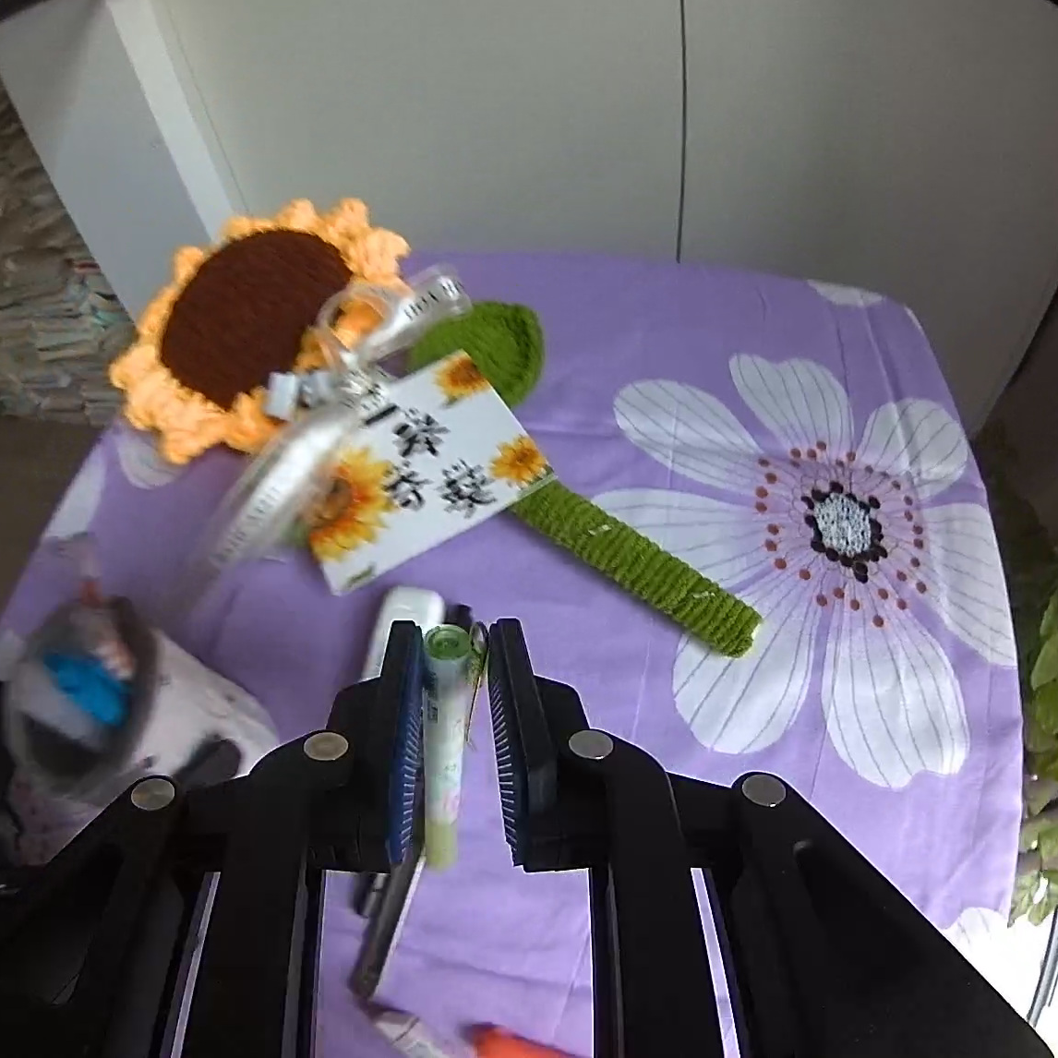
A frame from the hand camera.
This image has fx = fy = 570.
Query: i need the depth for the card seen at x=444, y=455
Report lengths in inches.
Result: 10.1 inches.
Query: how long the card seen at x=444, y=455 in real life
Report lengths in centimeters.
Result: 10.6 centimeters.
